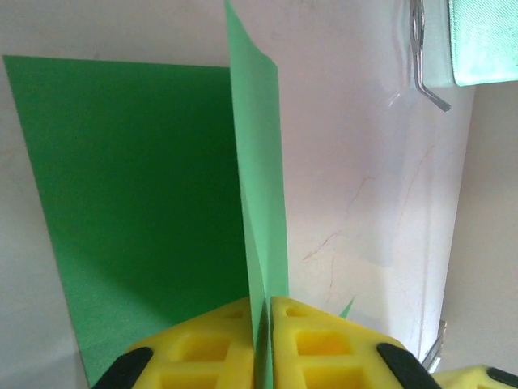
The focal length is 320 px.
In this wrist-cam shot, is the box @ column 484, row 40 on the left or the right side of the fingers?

right

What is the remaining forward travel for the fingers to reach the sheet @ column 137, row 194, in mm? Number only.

17

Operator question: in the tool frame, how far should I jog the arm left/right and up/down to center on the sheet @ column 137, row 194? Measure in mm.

left 38 and up 30

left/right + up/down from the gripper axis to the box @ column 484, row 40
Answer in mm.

right 241 and up 73

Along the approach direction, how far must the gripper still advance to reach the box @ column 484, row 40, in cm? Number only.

31.3

